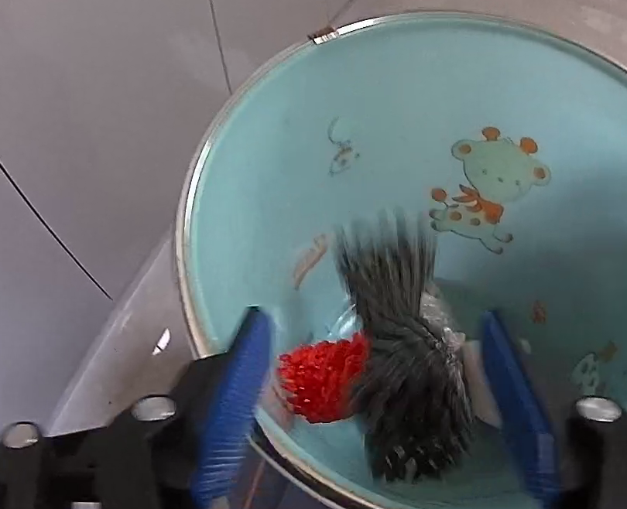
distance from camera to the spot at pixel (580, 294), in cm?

26.1 cm

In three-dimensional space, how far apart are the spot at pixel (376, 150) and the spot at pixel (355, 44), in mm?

72 mm

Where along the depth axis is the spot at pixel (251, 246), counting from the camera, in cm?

21.0 cm

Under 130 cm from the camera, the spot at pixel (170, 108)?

Yes

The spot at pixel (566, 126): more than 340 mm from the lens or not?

No

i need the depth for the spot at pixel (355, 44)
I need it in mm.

208 mm

